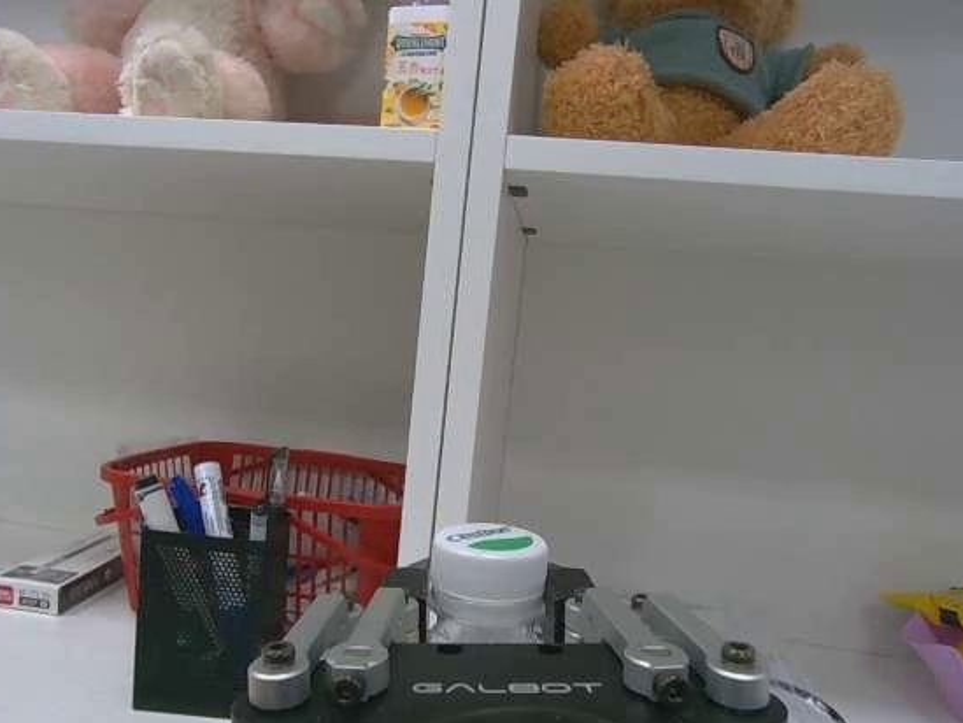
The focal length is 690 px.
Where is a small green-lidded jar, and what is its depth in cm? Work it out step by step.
Location: (488, 572)
Opposite edges: (428, 583), (544, 583)
Span in the image = 544 - 428 = 116 px
Real span ~ 3.2 cm
Distance = focal length * real span / span in the image = 690 * 3.2 / 116 = 19.0 cm
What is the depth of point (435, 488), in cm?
39.0
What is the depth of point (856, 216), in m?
0.39
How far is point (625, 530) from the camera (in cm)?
61.4
